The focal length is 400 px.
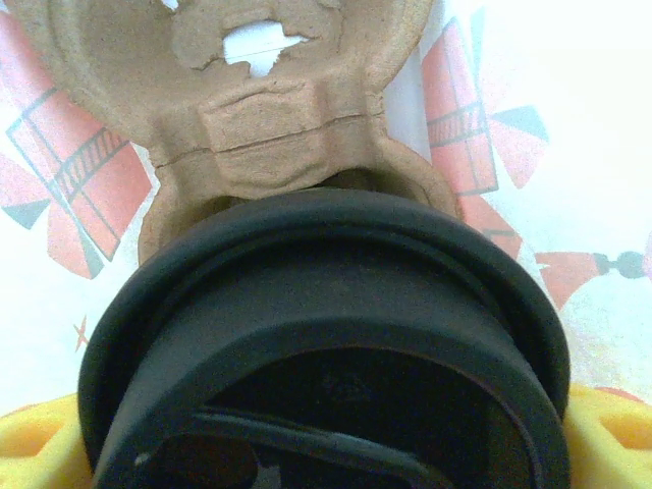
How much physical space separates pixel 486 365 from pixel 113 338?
55 mm

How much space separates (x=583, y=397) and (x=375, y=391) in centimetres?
4.3

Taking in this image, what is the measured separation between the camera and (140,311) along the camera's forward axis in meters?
0.06

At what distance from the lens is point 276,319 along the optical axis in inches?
1.93

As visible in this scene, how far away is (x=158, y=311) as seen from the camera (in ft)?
0.21

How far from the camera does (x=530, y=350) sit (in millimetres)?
70

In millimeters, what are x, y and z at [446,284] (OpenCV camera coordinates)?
(19, 6, 61)

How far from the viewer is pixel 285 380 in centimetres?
5.7

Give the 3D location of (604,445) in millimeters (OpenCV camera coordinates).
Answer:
(42, 30, 59)

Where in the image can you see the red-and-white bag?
[61, 172]

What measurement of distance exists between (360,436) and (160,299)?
3.8cm

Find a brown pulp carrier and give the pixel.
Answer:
[265,122]

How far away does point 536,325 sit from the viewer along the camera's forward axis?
0.07 meters

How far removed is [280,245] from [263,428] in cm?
2.6

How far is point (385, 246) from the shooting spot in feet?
0.20

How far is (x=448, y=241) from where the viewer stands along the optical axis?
60 mm

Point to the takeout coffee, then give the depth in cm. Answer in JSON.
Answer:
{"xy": [326, 336], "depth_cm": 4.9}
